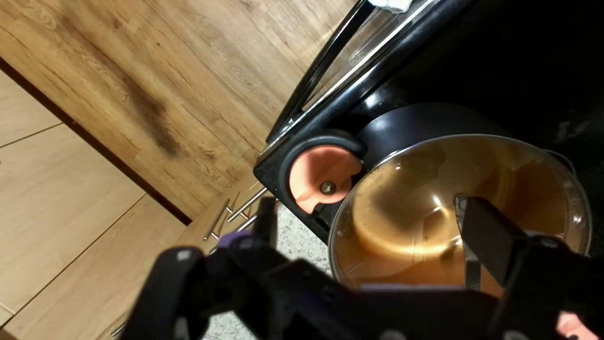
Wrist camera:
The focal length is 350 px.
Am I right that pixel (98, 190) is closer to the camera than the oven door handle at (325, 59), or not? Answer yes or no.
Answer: No.
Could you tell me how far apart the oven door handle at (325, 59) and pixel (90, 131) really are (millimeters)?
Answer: 1408 mm.
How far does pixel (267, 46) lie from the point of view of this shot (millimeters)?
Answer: 1282 mm.
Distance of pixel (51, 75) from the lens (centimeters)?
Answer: 141.3 cm.
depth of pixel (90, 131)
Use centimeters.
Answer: 150.0 cm.
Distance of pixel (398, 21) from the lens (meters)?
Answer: 0.423 m.
